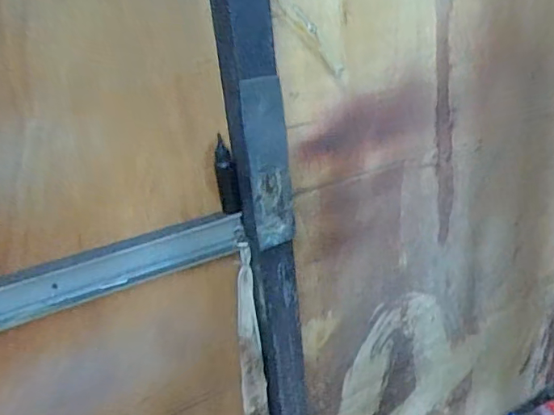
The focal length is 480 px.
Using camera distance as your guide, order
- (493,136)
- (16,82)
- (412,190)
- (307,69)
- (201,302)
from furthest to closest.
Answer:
(493,136) → (412,190) → (201,302) → (307,69) → (16,82)

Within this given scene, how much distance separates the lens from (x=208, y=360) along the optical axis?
108.6 cm

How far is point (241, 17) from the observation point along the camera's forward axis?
0.741 m

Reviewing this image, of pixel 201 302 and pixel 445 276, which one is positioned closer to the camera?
pixel 201 302

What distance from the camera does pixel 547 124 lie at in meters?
1.400

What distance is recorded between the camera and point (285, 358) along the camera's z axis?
39.36 inches

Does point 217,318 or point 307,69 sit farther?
point 217,318

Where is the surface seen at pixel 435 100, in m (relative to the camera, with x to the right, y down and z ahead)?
(0.376, -0.253, 1.131)

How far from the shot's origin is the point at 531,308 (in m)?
1.649

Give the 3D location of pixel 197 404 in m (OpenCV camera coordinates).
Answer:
(-0.182, 0.449, 1.090)

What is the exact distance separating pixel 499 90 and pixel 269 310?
2.763 ft

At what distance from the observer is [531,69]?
1298mm

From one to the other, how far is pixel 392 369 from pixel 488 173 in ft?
1.992

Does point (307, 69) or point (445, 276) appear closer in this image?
point (307, 69)

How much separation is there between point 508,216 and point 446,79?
1.716 feet

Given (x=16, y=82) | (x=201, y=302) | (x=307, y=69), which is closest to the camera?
(x=16, y=82)

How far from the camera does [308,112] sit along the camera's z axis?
95.0 cm

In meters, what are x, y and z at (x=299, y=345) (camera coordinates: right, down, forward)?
(0.047, 0.290, 1.004)

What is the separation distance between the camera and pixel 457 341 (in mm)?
1467

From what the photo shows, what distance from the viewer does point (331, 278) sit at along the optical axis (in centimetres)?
112.0

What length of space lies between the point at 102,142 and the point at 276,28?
0.369 m

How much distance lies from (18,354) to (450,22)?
1.102 metres

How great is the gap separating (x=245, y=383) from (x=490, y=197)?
85.1cm
